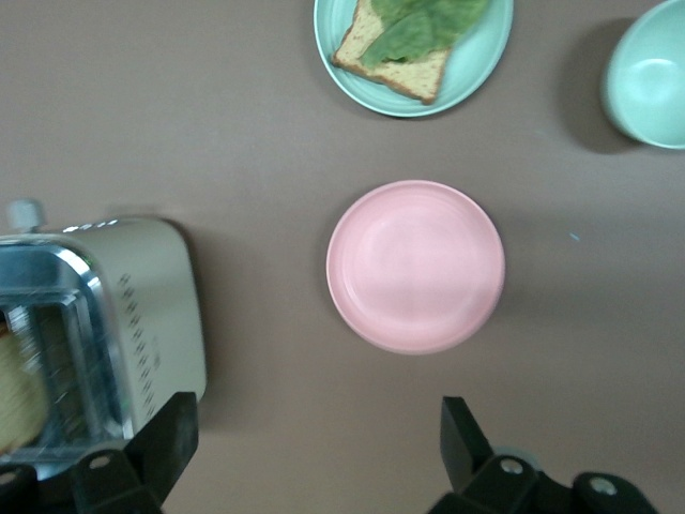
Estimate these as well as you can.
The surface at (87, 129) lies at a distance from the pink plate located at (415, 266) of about 0.426 m.
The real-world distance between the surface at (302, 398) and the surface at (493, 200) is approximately 0.341 m.
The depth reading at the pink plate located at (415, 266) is 0.489 m.
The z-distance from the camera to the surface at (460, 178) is 0.469 m.
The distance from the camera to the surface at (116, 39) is 0.471 m.
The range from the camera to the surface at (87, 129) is 0.494 m.
